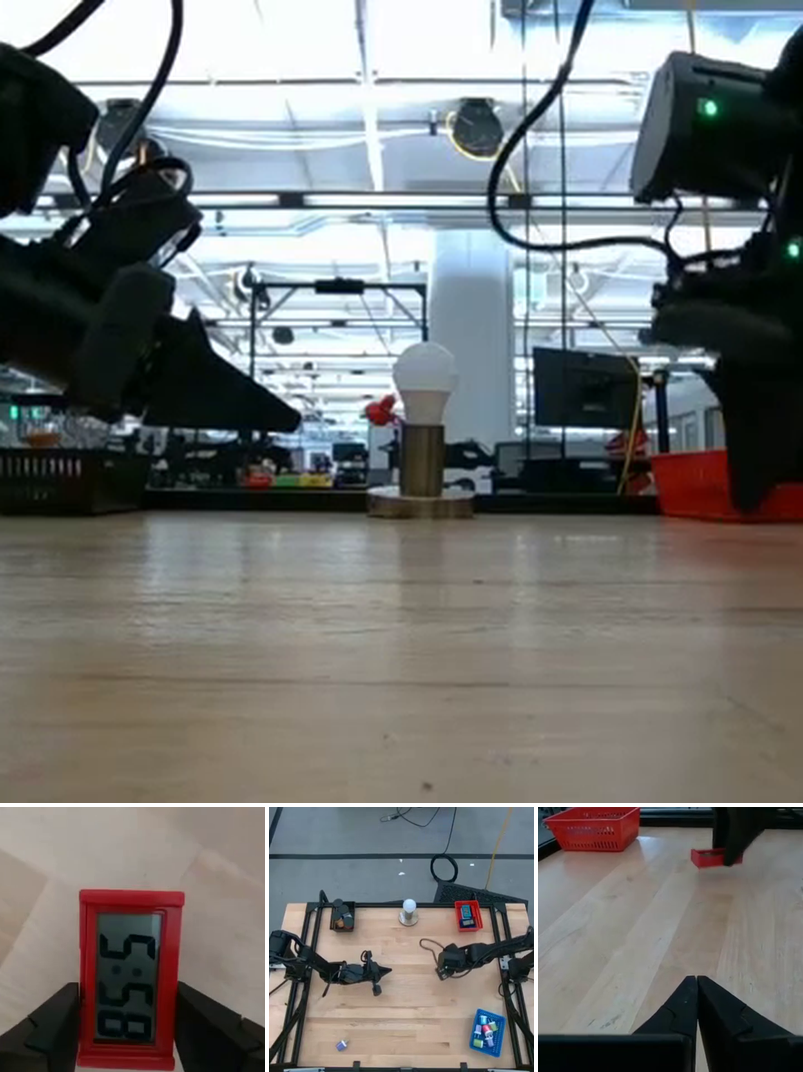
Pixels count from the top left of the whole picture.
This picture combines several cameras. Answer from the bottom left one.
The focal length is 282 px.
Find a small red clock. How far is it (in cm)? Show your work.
Pixel: (131, 979)
Edge pixels: (126, 1068), (132, 890)
Span in pixels = √((132 − 126)² + (1068 − 890)²) = 178 px
Actual span ≈ 6.0 cm
Distance from the camera = focal length × actual span ÷ span in pixels = 282 × 6.0 ÷ 178 = 9.5 cm
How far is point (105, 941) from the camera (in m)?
0.10
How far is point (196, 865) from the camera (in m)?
0.13
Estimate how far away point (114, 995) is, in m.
0.10
